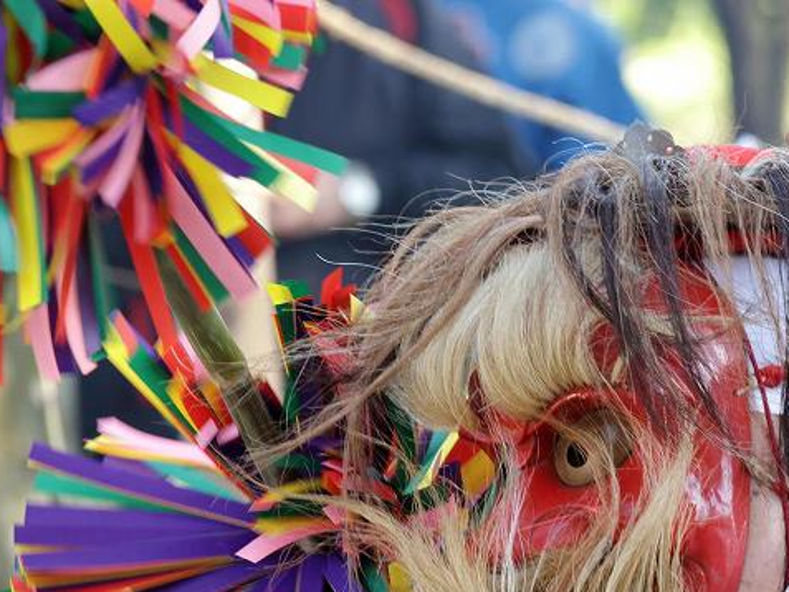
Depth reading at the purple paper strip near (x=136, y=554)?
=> 131cm
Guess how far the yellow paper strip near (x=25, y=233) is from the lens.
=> 134cm
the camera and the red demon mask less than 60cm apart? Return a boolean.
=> false
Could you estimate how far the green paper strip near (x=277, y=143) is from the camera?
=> 139cm
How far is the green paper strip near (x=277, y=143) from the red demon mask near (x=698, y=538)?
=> 35cm
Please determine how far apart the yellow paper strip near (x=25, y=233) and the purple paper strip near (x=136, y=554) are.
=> 18cm
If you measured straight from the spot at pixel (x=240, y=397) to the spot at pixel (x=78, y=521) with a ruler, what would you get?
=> 11cm
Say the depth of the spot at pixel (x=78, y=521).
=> 132cm
